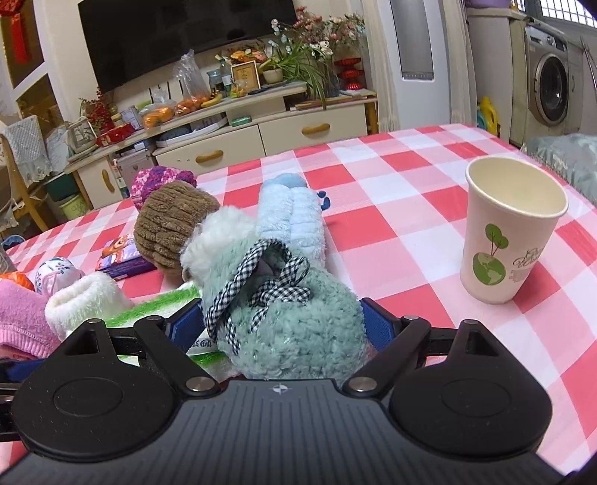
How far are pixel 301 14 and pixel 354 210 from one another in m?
1.34

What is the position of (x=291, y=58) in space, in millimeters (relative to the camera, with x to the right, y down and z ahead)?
(35, -849, 1146)

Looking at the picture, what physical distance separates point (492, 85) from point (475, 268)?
1.61 m

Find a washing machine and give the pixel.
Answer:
(552,90)

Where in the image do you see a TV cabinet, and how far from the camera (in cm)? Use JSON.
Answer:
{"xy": [261, 127], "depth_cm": 118.0}

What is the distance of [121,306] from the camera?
0.20 m

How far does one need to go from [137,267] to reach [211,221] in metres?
0.11

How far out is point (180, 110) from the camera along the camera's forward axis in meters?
1.11

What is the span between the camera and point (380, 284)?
0.19 meters

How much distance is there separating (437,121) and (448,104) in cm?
10.3

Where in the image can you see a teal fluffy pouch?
(295, 321)

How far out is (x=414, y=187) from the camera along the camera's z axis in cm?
28.5

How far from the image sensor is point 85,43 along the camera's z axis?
0.99m

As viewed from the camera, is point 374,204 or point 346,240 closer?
point 346,240

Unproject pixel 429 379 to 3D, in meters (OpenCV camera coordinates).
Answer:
(0.033, 0.033, 0.051)

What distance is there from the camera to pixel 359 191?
30.0 cm

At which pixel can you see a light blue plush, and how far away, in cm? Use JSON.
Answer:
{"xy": [291, 220], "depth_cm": 20.1}

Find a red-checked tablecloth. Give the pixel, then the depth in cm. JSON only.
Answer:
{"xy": [403, 194], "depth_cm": 27.8}

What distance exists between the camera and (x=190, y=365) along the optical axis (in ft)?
0.21

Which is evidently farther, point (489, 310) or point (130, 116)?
point (130, 116)

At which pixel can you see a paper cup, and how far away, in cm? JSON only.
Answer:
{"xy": [511, 228], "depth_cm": 11.1}

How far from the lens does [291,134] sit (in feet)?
3.98

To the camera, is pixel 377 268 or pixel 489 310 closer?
pixel 489 310
